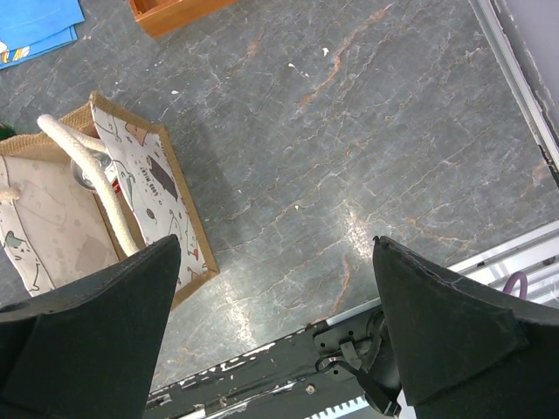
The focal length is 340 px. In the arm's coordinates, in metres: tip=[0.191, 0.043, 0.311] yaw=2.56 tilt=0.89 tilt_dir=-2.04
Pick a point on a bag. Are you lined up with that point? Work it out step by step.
Bag: at (65, 231)
Where the gripper would land, going straight down: (306, 221)
Gap right in the picture ~ -0.278 m
Gap up in the picture ~ -0.010 m
Picture right, in the arm's axes = (cos(yaw), sin(yaw)) = (cos(2.56), sin(2.56)) = (-0.836, 0.549)
Picture up, in the arm's axes = (-sin(yaw), cos(yaw)) = (-0.549, -0.836)
Move = gap right * picture right + gap up * picture up = -0.278 * (-0.836, 0.549) + (-0.010) * (-0.549, -0.836) = (0.238, -0.144) m
Goal = tip + move = (0.191, 0.043) + (0.238, -0.144) = (0.429, -0.101) m
Distance to move = sqrt(0.238**2 + (-0.144)**2) = 0.278 m
Lined up (within 0.02 m)? 0.278 >= 0.02, so no
